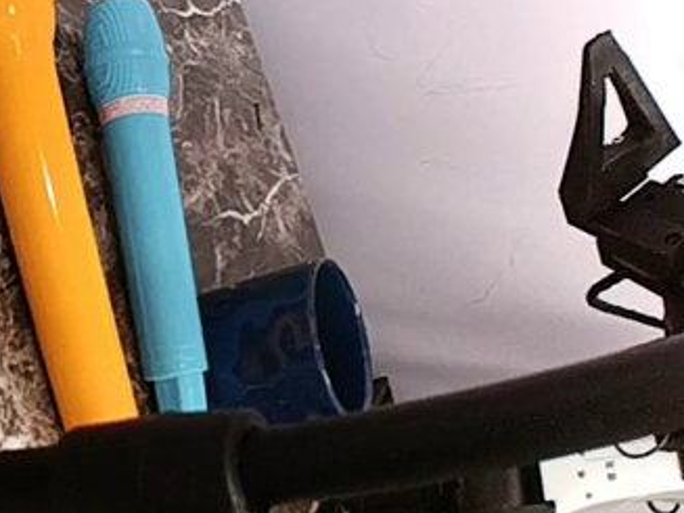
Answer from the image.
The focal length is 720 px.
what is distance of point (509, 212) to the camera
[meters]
0.709 m.
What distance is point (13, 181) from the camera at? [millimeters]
254 mm.
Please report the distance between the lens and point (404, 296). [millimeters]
749 mm.
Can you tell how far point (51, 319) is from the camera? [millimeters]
258 mm.
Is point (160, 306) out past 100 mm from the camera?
Yes.
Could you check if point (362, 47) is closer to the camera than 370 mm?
No.
